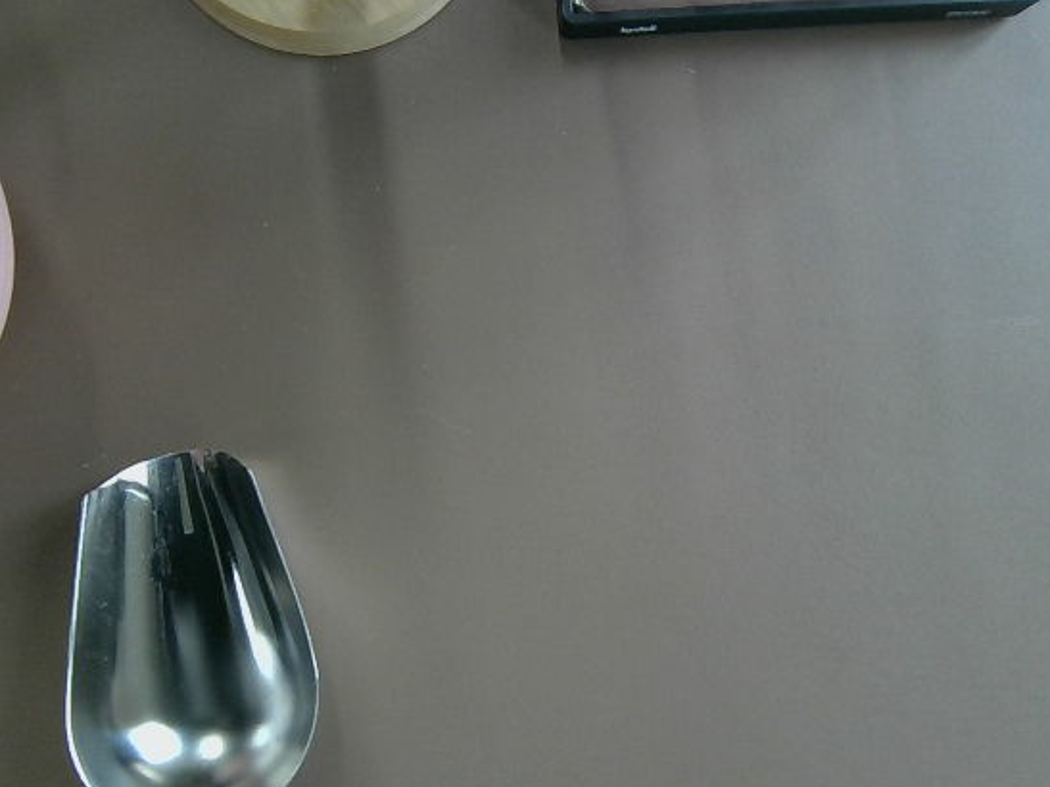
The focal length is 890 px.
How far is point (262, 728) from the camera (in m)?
0.352
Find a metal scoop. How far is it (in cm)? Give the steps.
Pixel: (190, 699)
Edges: (70, 654), (316, 666)
Size in the image = sqrt((316 - 70)**2 + (666 - 654)**2) = 246 px
Real size ~ 9.6 cm
Depth = focal length * real size / size in the image = 890 * 9.6 / 246 = 34.7 cm
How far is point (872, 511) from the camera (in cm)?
39.2
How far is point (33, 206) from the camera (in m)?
0.379
